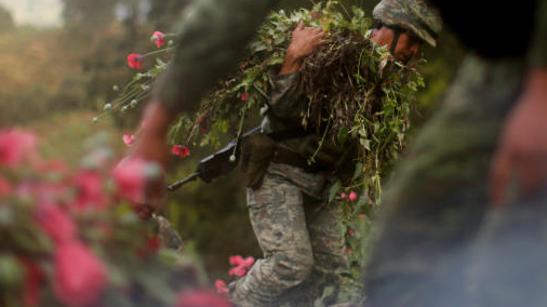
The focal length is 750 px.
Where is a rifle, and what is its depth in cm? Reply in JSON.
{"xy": [215, 163], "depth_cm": 305.4}
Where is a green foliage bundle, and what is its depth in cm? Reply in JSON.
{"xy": [327, 87], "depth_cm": 288.4}
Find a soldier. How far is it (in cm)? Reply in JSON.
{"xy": [310, 171], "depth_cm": 307.9}
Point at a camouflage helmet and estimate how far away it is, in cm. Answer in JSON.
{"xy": [409, 13], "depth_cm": 286.8}
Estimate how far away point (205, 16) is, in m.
1.48
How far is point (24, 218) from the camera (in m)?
1.20
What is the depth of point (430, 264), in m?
1.45
